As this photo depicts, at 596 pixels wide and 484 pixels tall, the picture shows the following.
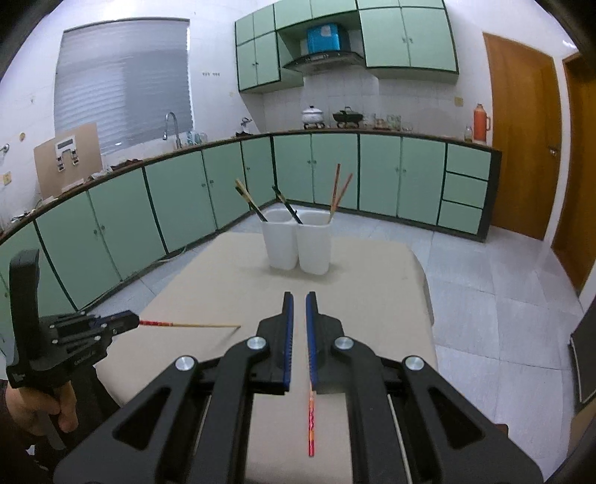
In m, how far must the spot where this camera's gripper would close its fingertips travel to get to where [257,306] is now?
0.320

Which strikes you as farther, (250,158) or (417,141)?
(250,158)

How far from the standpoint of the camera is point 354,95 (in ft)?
6.554

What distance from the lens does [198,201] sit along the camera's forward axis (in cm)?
166.6

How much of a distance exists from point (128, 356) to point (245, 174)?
1958 mm

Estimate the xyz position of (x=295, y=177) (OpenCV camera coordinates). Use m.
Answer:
(-0.040, -0.680, 2.287)

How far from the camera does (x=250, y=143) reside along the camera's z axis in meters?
2.009

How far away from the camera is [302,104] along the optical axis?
2.365 metres

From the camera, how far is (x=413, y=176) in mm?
1618

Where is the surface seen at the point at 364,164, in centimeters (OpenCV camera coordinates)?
(55.9, -67.8, 181.3)

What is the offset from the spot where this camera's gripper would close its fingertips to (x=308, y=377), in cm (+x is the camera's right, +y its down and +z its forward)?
(1.3, 15.5, 15.9)

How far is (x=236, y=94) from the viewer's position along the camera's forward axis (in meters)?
2.247

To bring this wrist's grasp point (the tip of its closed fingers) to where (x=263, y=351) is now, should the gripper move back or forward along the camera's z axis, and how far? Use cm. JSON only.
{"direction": "back", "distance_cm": 4.7}

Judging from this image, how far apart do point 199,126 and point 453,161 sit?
7.808 ft

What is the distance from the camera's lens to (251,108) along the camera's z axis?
2.503m

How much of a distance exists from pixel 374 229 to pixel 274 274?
147.1cm

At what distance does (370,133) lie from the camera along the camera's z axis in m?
1.652

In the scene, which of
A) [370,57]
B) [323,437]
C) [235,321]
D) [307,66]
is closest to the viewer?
[323,437]

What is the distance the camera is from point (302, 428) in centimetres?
21.8

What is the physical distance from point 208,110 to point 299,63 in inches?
42.29

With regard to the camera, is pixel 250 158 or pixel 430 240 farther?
pixel 250 158

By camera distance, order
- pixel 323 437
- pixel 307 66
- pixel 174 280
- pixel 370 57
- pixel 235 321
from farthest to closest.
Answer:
pixel 307 66, pixel 370 57, pixel 174 280, pixel 235 321, pixel 323 437

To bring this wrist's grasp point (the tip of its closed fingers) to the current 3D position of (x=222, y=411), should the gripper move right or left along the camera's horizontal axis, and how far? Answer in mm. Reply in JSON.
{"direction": "left", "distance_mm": 25}

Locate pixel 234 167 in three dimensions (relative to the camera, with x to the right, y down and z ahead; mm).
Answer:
(-576, -681, 1898)

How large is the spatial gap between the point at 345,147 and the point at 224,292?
175.0cm

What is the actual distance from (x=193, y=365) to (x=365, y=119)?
2.098m

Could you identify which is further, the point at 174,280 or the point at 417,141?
the point at 417,141
